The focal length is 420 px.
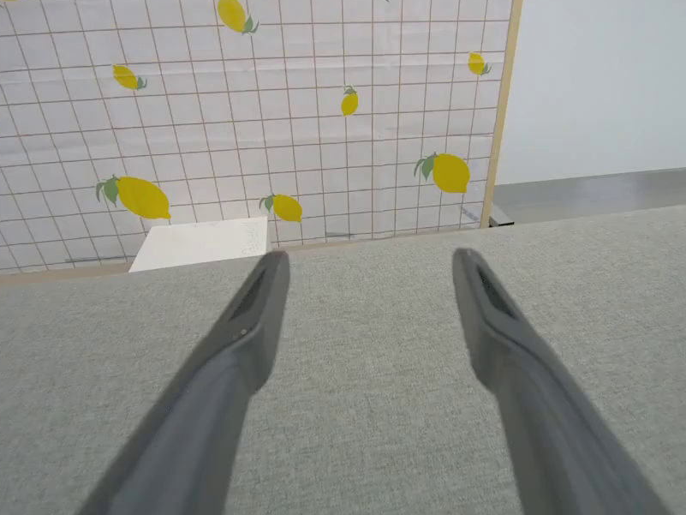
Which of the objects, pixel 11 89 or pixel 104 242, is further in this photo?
pixel 104 242

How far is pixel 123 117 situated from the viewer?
0.675 metres

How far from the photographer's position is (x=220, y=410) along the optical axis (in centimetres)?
7.1

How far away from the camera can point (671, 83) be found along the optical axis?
0.987 metres

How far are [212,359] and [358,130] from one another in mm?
720

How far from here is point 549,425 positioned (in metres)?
0.062

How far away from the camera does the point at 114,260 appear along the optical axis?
0.818 metres

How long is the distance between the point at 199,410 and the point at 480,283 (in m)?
0.061

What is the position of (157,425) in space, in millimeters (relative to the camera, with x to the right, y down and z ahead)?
(-28, 25, 64)

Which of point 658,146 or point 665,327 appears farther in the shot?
point 658,146

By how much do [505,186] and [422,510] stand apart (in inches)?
41.50

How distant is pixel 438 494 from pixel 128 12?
0.720 meters

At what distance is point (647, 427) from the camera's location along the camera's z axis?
174mm

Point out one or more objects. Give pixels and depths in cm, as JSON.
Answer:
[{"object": "lemon-print grid panel", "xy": [152, 94], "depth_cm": 66.2}, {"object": "white board", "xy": [682, 52], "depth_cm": 94.6}]

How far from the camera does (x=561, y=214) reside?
1.041m

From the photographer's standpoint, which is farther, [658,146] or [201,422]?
[658,146]

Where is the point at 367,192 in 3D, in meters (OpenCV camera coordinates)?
(0.050, -0.131, 0.821)

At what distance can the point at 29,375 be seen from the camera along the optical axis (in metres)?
0.218
